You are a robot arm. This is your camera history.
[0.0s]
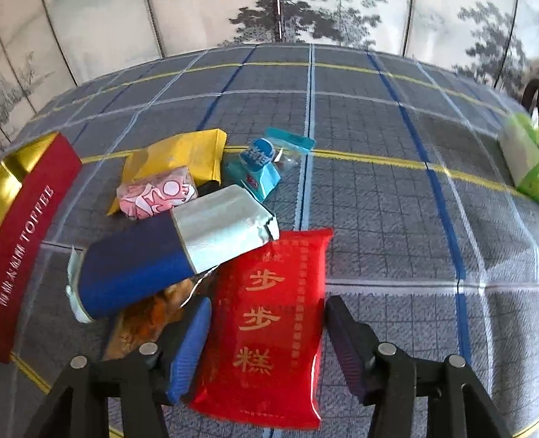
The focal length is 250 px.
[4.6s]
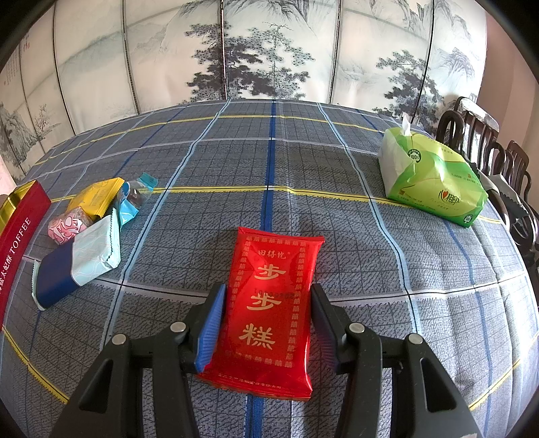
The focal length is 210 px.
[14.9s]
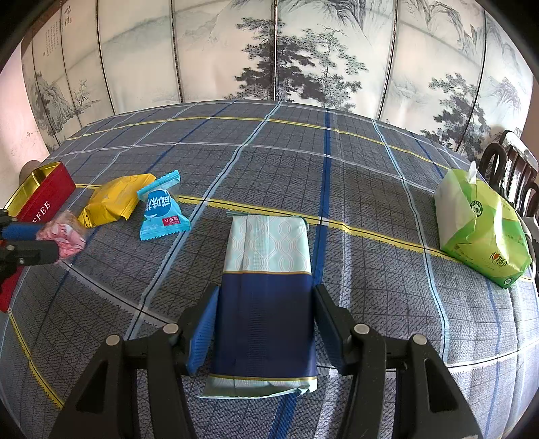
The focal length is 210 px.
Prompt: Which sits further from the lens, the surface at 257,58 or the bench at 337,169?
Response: the surface at 257,58

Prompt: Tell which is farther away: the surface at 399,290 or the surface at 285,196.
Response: the surface at 285,196

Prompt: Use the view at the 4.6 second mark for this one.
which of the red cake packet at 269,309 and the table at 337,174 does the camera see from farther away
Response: the table

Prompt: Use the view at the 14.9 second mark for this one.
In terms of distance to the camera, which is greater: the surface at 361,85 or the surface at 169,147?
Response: the surface at 361,85

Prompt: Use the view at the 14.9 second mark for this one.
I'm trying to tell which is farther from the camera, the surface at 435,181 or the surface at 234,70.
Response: the surface at 234,70

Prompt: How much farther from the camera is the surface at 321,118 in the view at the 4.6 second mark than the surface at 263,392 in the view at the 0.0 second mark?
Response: 24.8 cm

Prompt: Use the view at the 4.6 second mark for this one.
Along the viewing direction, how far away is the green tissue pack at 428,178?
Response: about 15.1 cm

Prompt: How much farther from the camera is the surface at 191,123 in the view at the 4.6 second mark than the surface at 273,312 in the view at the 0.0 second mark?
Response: 20.5 cm

